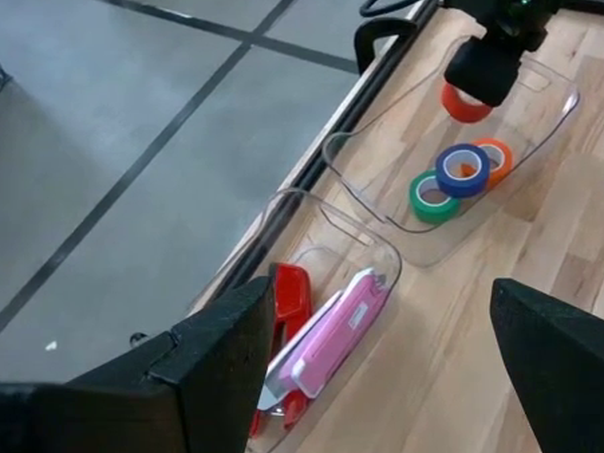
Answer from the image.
Query: How far into the scene is the pink stapler at <331, 337>, counting from the camera (cm)? A rough figure will do. Digits only.
Result: 39
Query: which is deeper the spot at pixel <85, 235> or the spot at pixel <505, 117>
Result: spot at pixel <85, 235>
Query: Range to the spot at pixel <397, 141> (cm)? A rough figure will do. Digits only.
Result: 59
Query: Where along the depth axis is the spot at pixel <291, 404>, counting from the camera (cm)? A rough figure will do. Digits only.
Result: 41
